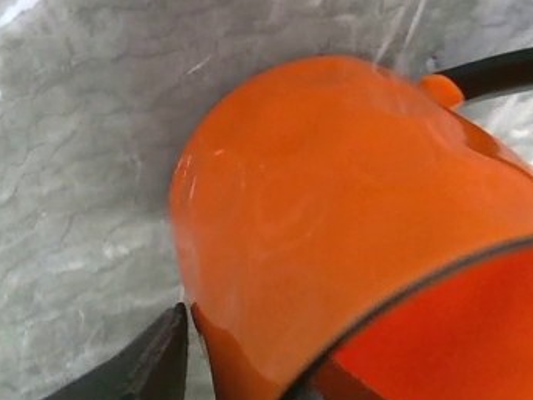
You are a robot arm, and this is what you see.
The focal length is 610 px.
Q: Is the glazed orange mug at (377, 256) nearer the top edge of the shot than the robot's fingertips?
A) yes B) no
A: A
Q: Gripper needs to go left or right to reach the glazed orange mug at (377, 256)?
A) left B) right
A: B
